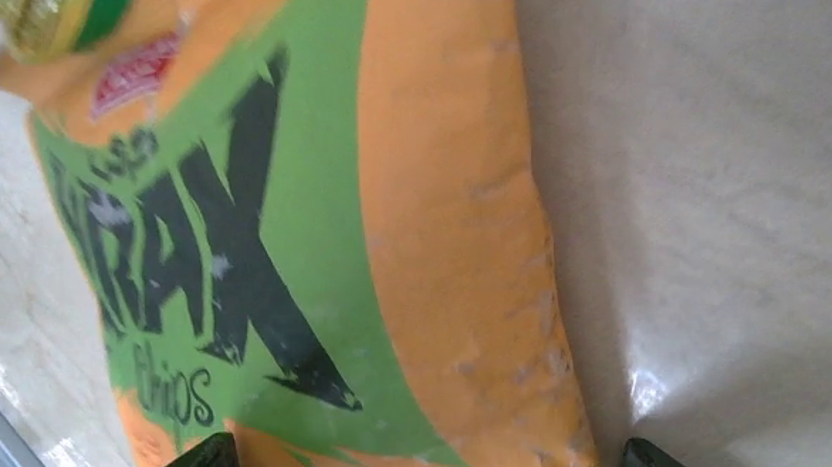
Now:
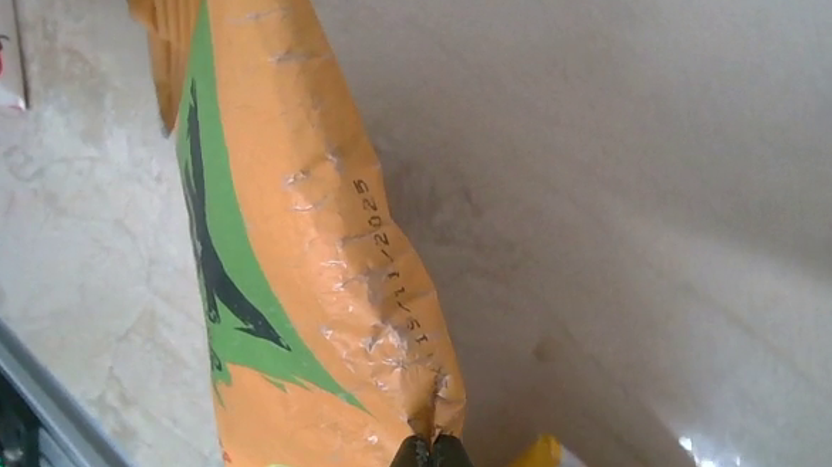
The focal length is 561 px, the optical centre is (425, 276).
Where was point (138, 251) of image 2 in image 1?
[15, 279]
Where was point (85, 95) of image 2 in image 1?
out of view
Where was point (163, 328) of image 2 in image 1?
[51, 362]
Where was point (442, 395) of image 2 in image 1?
moved
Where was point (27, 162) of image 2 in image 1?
out of view
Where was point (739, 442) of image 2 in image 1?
out of view
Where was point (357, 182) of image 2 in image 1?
moved
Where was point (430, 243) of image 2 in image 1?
hidden
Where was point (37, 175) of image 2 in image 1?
out of view
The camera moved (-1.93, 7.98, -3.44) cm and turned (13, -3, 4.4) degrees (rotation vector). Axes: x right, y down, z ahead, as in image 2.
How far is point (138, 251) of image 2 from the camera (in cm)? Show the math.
In image 1: (15, 279)
Lens distortion: small
With the camera's turn undone = (15, 279) rotated by (-13, 3, -4.4) degrees = (52, 437)
Disparity in y = 437 − 251 = 186 px
Pixels from centre = 437 − 276 = 161 px
Depth = (focal length × move down − pixels from centre × move ahead) / disparity = (561 × 7.98 − 161 × (-3.44)) / 186 = (4476.78 − (-553.84)) / 186 = 5030.62 / 186 = 27.0 cm
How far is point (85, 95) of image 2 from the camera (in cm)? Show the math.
In image 1: out of view, so can't triangulate
Estimated depth ≈ 26.7 cm
